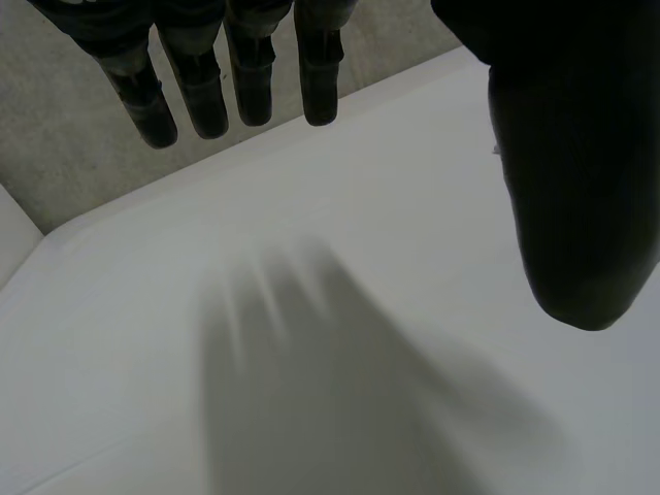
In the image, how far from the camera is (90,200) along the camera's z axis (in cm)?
63.0

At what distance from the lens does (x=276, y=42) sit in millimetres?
627

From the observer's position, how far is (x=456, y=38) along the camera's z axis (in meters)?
0.71

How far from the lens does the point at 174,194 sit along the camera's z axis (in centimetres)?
55.6

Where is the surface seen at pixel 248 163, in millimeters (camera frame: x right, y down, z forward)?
(-116, -123, 568)

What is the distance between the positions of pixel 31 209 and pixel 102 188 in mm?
106

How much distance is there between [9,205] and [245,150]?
34.0 cm

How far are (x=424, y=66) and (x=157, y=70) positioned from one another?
1.403ft

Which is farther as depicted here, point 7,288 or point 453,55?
point 453,55

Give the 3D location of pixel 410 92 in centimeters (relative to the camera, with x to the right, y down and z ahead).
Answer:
(11.7, -23.3, 59.2)

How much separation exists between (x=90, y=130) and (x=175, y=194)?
179 millimetres

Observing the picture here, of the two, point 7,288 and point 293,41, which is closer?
point 7,288

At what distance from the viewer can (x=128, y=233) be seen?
0.49m

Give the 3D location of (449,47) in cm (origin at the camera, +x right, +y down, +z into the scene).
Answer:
(21.1, -36.2, 71.7)

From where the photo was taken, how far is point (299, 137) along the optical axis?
1.936ft

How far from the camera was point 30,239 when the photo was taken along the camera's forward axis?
0.57 meters

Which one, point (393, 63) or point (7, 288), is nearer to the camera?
point (7, 288)

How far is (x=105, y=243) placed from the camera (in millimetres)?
484

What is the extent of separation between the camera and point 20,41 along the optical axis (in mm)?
529

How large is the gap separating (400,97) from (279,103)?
0.20 meters

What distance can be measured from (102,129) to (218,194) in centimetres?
24.6
